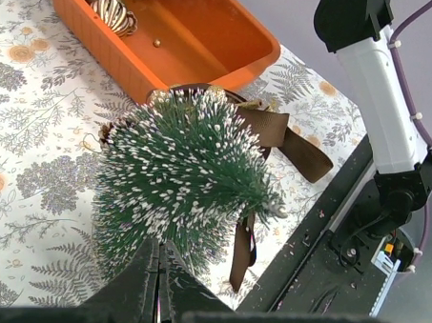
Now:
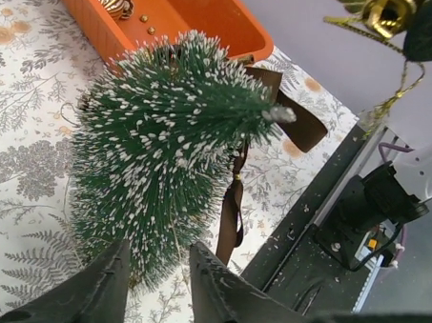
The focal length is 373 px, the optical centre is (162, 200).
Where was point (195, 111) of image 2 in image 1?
[208, 186]
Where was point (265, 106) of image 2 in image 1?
[264, 196]
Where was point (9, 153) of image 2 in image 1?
[32, 169]
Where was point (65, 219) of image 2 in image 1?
[87, 232]
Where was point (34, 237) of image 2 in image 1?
[58, 250]
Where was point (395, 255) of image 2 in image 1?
[412, 260]
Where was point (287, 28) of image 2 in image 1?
[301, 32]
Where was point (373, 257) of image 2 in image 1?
[389, 262]
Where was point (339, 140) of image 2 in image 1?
[355, 144]
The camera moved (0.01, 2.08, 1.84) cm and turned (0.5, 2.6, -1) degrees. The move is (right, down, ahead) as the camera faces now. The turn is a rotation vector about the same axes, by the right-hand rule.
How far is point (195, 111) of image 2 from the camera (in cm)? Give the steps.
Match in image 1: (208, 186)
Lens distortion: small
With the camera's turn undone = (208, 186) rotated by (-0.5, -2.6, 1) degrees = (191, 190)
Disparity in y = 190 − 111 = 79 px
Pixels from centre = 190 − 200 = -10 px
Depth = (focal length × move down − pixels from centre × move ahead) ÷ disparity = (373 × 2.08 − (-10) × 1.84) ÷ 79 = (775.84 − (-18.4)) ÷ 79 = 794.24 ÷ 79 = 10.1 cm
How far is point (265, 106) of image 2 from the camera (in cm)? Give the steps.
Match in image 1: (264, 196)
Lens distortion: small
With the camera's turn undone = (264, 196) rotated by (-0.5, -2.6, 1) degrees = (246, 201)
Disparity in y = 201 − 106 = 95 px
Pixels from centre = 201 − 200 = 1 px
Depth = (focal length × move down − pixels from centre × move ahead) ÷ disparity = (373 × 2.08 − 1 × 1.84) ÷ 95 = (775.84 − 1.84) ÷ 95 = 774 ÷ 95 = 8.1 cm
